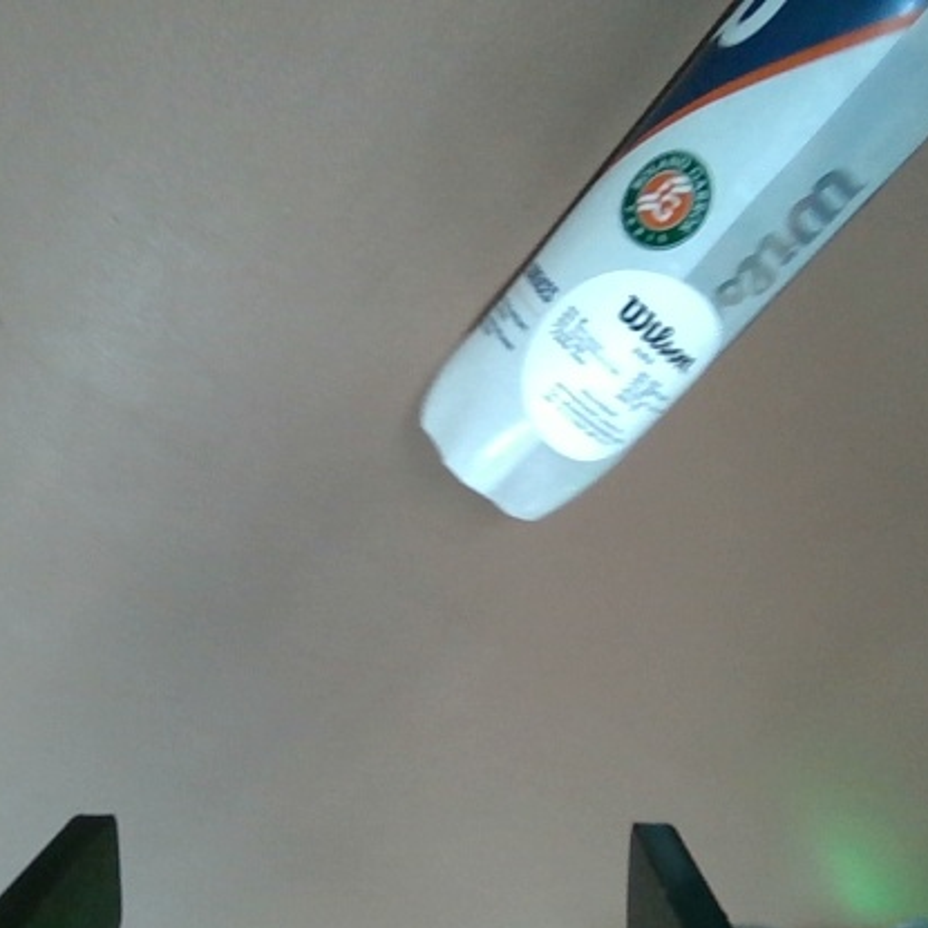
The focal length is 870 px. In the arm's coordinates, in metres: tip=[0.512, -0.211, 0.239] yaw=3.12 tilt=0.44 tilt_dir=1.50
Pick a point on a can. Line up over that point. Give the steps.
Can: at (808, 99)
Going straight down, the gripper lands at: (415, 405)
Gap right in the image ~ 0.119 m
Gap up in the image ~ 0.122 m
Image right, in the arm's axes = (cos(yaw), sin(yaw)) = (cos(3.12), sin(3.12)) = (-1.000, 0.022)
Image up, in the arm's axes = (-sin(yaw), cos(yaw)) = (-0.022, -1.000)
Move = gap right * image right + gap up * image up = 0.119 * (-1.000, 0.022) + 0.122 * (-0.022, -1.000) = (-0.122, -0.119) m
New position = tip + move = (0.512, -0.211) + (-0.122, -0.119) = (0.390, -0.330) m
Length of the move = sqrt((-0.122)**2 + (-0.119)**2) = 0.170 m
Lined up before the move (within 0.02 m)? 0.170 >= 0.02, so no
